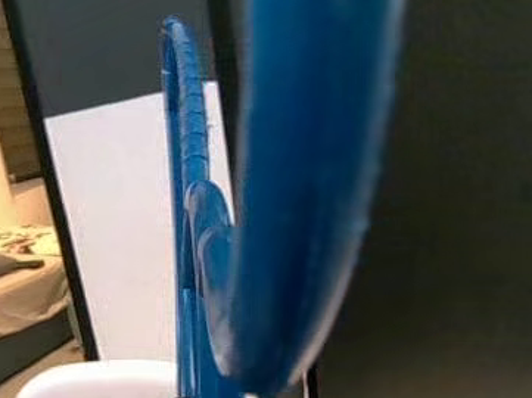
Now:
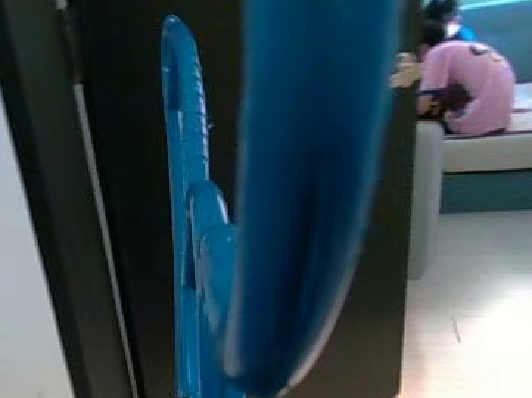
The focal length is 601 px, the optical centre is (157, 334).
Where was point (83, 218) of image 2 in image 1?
hidden
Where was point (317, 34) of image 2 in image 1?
on the gripper
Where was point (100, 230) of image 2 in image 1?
hidden
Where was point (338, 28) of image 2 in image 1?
on the gripper
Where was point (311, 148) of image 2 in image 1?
on the gripper
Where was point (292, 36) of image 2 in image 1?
on the gripper
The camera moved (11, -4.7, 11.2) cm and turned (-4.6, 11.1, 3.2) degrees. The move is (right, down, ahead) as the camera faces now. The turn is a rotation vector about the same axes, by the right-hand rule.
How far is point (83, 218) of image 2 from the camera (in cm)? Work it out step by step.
Match in image 1: hidden, so can't triangulate
Depth ≈ 87.8 cm
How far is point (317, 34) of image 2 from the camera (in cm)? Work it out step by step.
Match in image 1: it moves with the camera, so can't triangulate
Depth ≈ 5.9 cm
